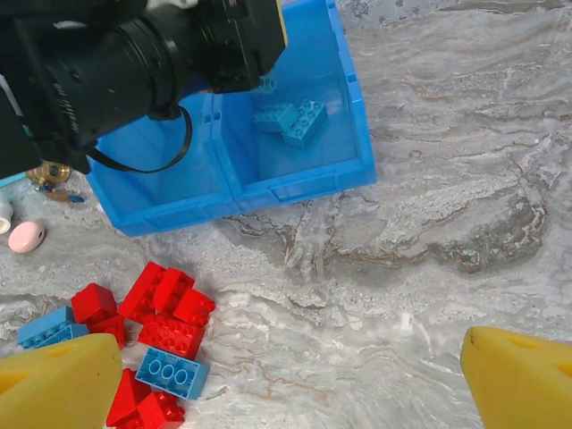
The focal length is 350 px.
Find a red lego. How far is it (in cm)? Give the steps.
Location: (164, 332)
Edge pixels: (166, 350), (176, 320)
Size in the image = √((176 − 166)² + (350 − 320)²) = 32 px
Actual size ≈ 3.0 cm
Distance = focal length × actual size / size in the image = 350 × 3.0 / 32 = 32.8 cm
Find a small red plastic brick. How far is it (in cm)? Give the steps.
Location: (94, 304)
Edge pixels: (89, 284), (97, 322)
Size in the image = √((97 − 89)² + (322 − 284)²) = 39 px
Actual size ≈ 4.4 cm
Distance = focal length × actual size / size in the image = 350 × 4.4 / 39 = 39.5 cm
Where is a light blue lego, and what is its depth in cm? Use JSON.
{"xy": [165, 371], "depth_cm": 33.9}
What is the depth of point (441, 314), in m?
0.314
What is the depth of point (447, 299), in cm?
31.9
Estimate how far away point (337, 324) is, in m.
0.335
